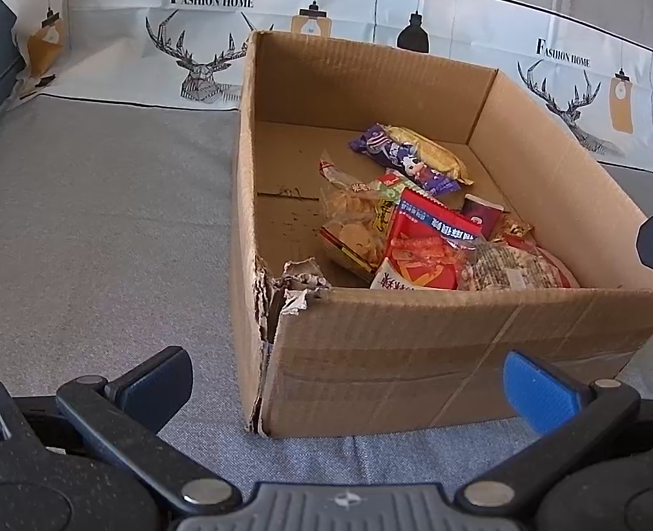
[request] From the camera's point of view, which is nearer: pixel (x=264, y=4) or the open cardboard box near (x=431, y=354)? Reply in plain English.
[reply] The nearer one is the open cardboard box near (x=431, y=354).
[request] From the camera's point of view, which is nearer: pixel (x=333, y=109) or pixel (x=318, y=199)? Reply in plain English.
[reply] The nearer one is pixel (x=318, y=199).
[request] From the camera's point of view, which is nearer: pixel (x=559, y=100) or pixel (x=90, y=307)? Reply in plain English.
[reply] The nearer one is pixel (x=90, y=307).
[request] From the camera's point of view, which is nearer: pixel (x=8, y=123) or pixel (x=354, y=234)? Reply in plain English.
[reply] The nearer one is pixel (x=354, y=234).
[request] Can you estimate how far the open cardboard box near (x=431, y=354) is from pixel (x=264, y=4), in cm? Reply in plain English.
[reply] Close to 60.4cm.
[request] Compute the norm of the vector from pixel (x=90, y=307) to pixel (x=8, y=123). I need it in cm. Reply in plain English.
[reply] ~31.0cm
